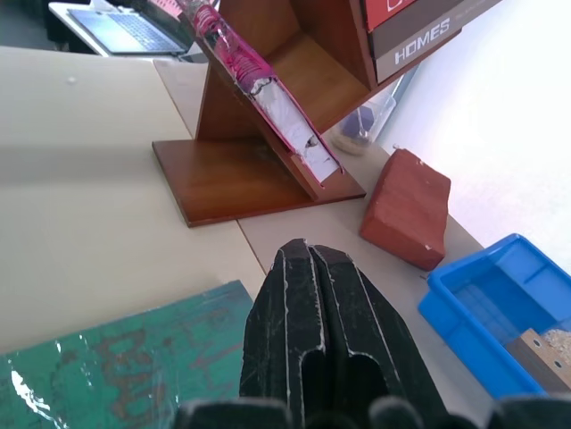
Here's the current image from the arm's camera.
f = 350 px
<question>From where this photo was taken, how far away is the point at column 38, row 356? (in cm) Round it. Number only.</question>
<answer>25</answer>
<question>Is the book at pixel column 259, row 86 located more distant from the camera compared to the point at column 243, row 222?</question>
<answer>No.</answer>
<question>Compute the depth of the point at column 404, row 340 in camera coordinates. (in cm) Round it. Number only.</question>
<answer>6</answer>
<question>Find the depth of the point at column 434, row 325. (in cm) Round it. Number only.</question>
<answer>41</answer>
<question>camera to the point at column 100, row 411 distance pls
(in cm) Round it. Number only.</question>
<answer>24</answer>
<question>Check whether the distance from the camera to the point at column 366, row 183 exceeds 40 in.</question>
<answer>No.</answer>
